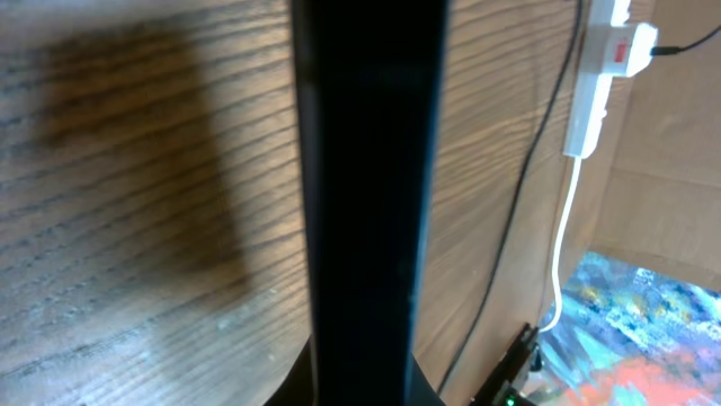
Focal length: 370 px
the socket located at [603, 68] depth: 391mm
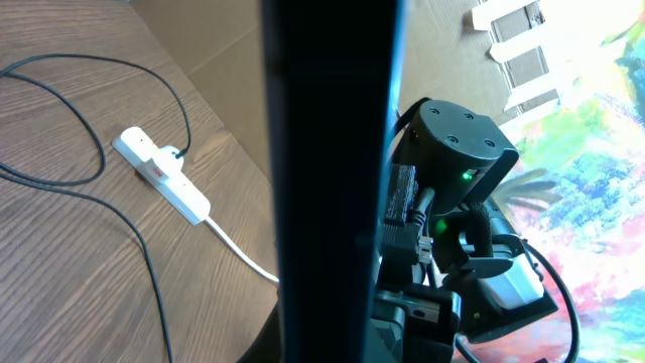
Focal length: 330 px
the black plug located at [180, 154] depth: 586mm
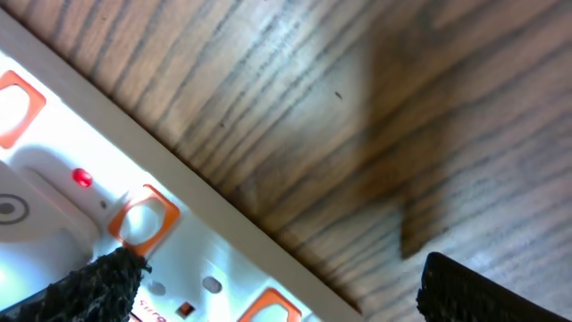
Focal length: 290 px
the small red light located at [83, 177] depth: 91mm
